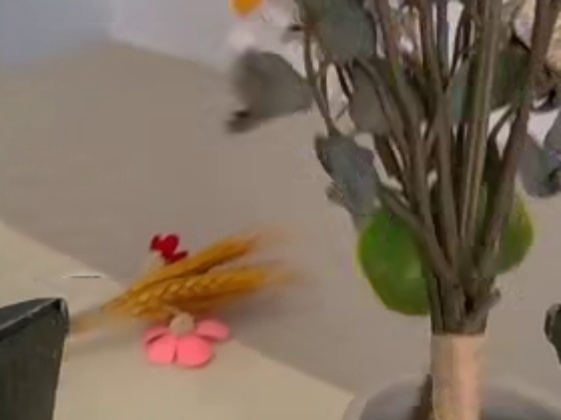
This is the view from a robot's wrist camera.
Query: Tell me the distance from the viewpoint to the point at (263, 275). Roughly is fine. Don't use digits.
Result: forty-nine centimetres
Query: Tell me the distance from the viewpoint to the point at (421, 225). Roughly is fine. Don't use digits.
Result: seventeen centimetres
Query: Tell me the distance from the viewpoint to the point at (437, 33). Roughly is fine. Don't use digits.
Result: fifteen centimetres
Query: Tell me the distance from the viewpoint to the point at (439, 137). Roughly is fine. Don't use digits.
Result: sixteen centimetres
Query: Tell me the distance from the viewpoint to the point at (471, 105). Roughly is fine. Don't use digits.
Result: sixteen centimetres
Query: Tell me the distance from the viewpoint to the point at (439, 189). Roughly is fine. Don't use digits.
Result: seventeen centimetres
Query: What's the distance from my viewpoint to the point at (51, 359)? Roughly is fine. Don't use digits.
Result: ten centimetres
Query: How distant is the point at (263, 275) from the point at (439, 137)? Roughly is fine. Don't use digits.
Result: thirty-four centimetres
